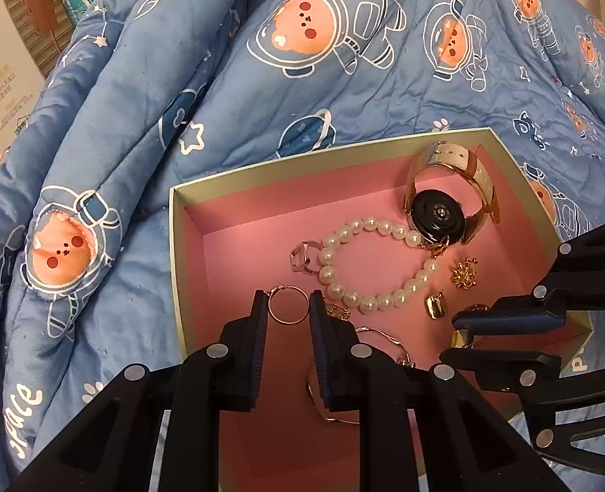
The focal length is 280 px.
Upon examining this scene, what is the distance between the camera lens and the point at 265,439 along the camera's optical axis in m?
0.113

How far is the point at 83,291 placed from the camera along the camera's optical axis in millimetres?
118

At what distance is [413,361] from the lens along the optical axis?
130 millimetres

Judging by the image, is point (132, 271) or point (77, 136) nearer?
point (77, 136)

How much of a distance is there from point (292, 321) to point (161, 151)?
0.404 feet

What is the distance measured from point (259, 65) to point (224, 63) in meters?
0.031

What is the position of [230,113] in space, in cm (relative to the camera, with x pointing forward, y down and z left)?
(15.1, -8.1, 4.4)

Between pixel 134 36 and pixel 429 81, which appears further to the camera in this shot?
pixel 429 81

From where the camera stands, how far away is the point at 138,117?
11.5 centimetres

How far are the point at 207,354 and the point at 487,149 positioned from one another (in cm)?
19.7

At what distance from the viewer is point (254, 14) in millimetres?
158

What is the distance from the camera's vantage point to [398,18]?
0.140 m

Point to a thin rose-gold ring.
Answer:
(287, 304)

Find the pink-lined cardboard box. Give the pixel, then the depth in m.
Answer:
(181, 260), 0.109 m

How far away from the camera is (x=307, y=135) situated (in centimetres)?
18.7

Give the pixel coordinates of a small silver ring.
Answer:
[303, 256]

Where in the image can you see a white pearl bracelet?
[370, 265]

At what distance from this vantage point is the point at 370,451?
1.83 inches

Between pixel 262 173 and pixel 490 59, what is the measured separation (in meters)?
0.280

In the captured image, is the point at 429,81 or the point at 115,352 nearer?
the point at 115,352

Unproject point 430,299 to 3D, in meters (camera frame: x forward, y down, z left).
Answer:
(0.142, 0.031, -0.073)
